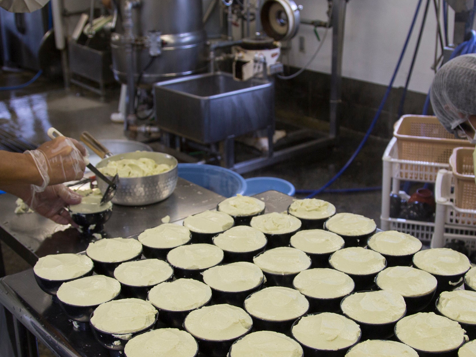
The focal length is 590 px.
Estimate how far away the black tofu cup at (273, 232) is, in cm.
147.1
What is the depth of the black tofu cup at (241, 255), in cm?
137.8
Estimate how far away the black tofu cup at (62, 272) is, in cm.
129.1
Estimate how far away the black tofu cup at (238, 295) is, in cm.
122.5
